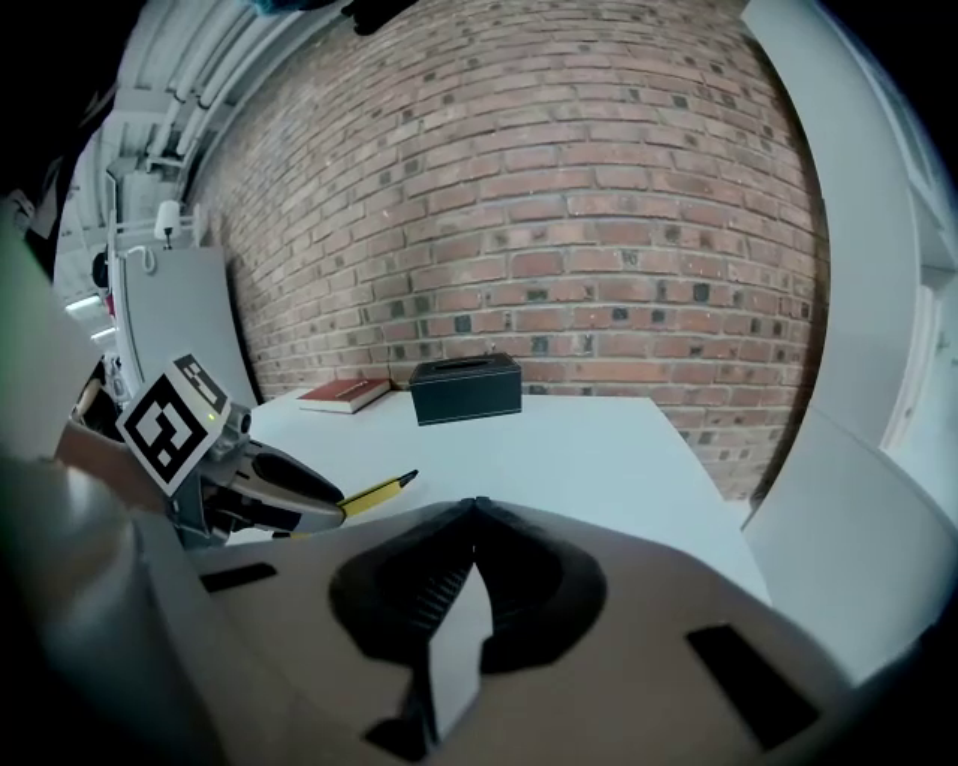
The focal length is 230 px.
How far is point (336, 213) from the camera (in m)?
0.49
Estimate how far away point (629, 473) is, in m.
0.24
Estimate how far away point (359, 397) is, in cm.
52.1
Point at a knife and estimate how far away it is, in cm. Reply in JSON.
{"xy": [377, 491], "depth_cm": 19.0}
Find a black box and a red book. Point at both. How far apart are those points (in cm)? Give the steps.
Black box: pixel (464, 388), depth ≈ 39.6 cm
Red book: pixel (343, 394), depth ≈ 54.1 cm
Offset across the image ≈ 33.2 cm
Depth offset = 54.1 - 39.6 = 14.5 cm
Distance = sqrt(offset across the image^2 + depth offset^2) = sqrt(33.2^2 + 14.5^2) = 36.2 cm
